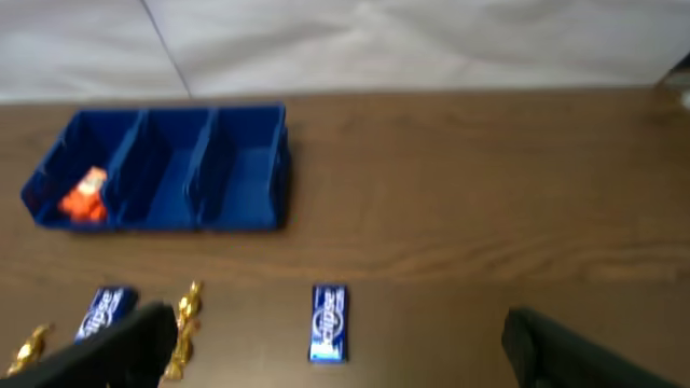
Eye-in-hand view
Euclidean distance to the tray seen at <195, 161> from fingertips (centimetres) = 37.3
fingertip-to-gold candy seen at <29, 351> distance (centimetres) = 44.2
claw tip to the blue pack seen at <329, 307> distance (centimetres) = 28.0
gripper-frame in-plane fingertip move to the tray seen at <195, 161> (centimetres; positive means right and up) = [-18.2, -8.7]
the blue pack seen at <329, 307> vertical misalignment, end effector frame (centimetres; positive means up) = -20.0
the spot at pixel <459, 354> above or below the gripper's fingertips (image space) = below
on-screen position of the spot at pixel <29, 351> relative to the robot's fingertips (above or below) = below
